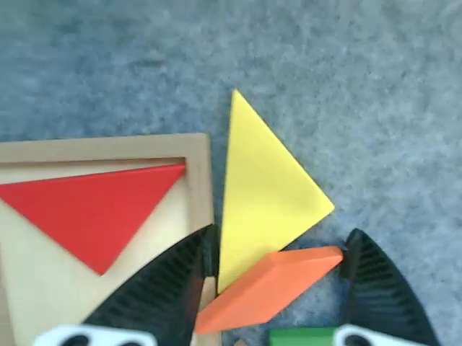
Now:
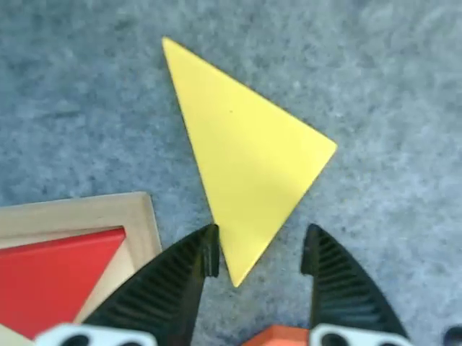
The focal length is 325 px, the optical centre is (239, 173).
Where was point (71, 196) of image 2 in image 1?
[142, 133]
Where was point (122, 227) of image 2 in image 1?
[184, 159]
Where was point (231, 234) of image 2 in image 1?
[276, 174]
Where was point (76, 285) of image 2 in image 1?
[134, 210]
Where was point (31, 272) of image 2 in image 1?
[97, 195]
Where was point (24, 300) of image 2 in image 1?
[84, 222]
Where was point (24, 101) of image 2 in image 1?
[119, 50]
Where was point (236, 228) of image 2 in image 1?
[281, 168]
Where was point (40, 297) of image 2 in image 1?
[99, 219]
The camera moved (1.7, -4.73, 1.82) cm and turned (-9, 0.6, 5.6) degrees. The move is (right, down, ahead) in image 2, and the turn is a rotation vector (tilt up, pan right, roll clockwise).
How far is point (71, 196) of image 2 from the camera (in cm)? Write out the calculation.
In image 1: (142, 133)
Lens distortion: small
With the camera's turn undone = (142, 133) rotated by (9, -0.6, -5.6) degrees = (129, 90)
Parallax in y = 90 - 196 = -106 px
Pixels from centre = 90 - 173 = -83 px
Depth = (focal length · move down - pixels from centre · move ahead) / parallax = (325 · (-4.73) - (-83) · 1.82) / (-106) = (-1537.25 - (-151.06)) / (-106) = -1386.19 / (-106) = 13.1 cm
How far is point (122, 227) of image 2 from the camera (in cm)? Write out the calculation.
In image 1: (184, 159)
Lens distortion: small
With the camera's turn undone = (184, 159) rotated by (9, -0.6, -5.6) degrees = (176, 113)
Parallax in y = 113 - 227 = -114 px
Pixels from centre = 113 - 173 = -60 px
Depth = (focal length · move down - pixels from centre · move ahead) / parallax = (325 · (-4.73) - (-60) · 1.82) / (-114) = (-1537.25 - (-109.2)) / (-114) = -1428.05 / (-114) = 12.5 cm
